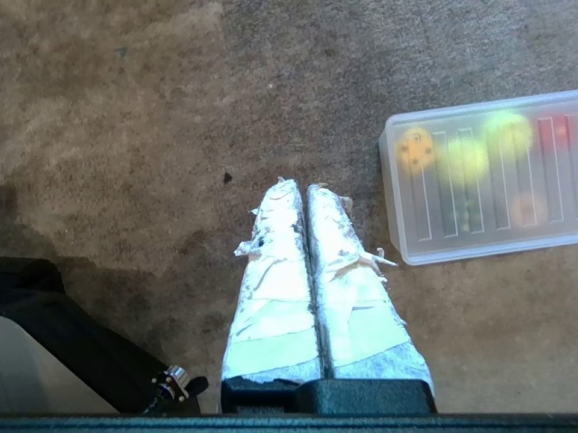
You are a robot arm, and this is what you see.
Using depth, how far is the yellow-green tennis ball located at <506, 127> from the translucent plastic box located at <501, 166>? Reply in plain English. Somewhere around 50 millimeters.
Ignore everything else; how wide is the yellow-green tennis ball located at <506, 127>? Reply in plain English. Somewhere near 60 millimeters.
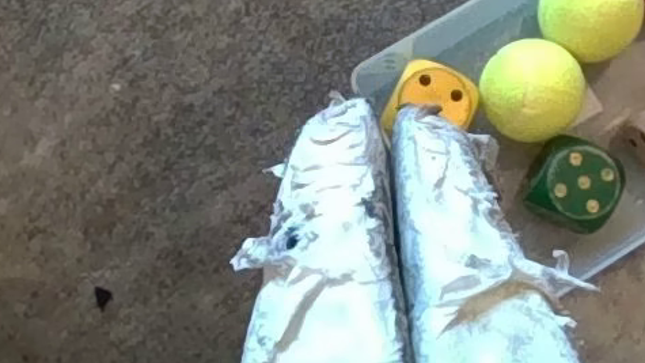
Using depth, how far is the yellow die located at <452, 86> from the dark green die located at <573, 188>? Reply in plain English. Somewhere around 98 millimeters.
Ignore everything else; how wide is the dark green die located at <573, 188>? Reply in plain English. Somewhere near 57 millimeters.
